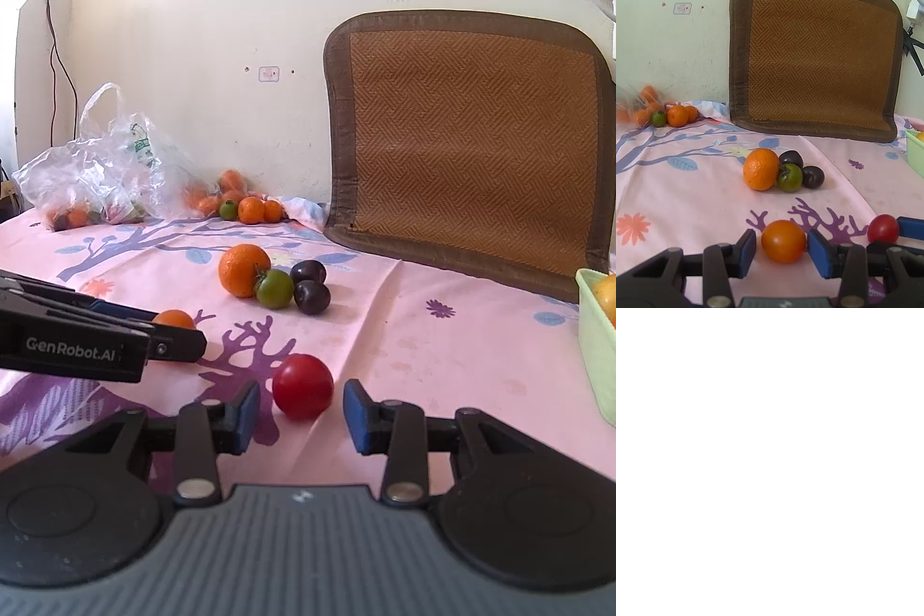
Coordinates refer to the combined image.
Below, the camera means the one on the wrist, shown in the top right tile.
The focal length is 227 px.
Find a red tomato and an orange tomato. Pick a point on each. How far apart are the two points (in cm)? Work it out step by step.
Red tomato: at (883, 228), depth ≈ 16.9 cm
Orange tomato: at (783, 240), depth ≈ 14.1 cm
Gap in the image plane ≈ 8.0 cm
Depth gap = 16.9 − 14.1 = 2.8 cm
Total distance = √(gap in the image plane² + depth gap²) = √(8.0² + 2.8²) = 8.5 cm
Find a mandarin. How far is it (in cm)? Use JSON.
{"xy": [761, 169], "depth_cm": 20.6}
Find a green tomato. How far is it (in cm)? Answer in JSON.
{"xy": [789, 177], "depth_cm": 21.9}
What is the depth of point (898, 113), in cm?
54.6
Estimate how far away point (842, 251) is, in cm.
10.6
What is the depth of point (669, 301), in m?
0.055
